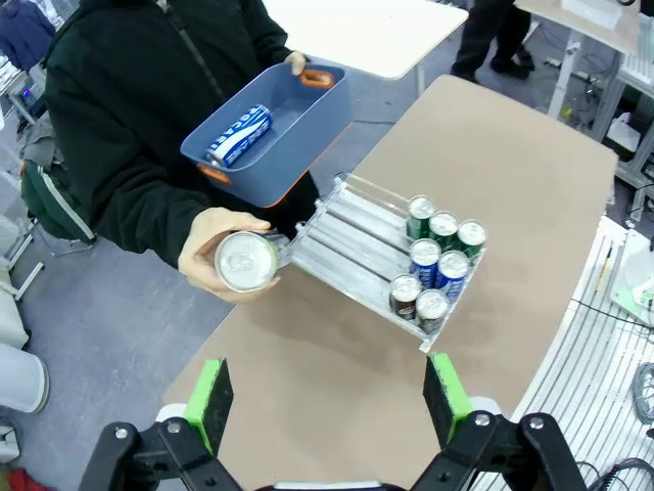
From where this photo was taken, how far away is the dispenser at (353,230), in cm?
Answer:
81.5 cm
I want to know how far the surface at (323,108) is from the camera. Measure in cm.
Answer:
57.6 cm
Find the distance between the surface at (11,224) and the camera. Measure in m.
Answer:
2.249 m
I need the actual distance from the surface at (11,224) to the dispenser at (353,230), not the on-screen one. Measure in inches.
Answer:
121.3 in
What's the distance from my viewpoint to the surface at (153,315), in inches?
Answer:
72.1 in
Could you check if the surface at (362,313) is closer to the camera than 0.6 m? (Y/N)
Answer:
N
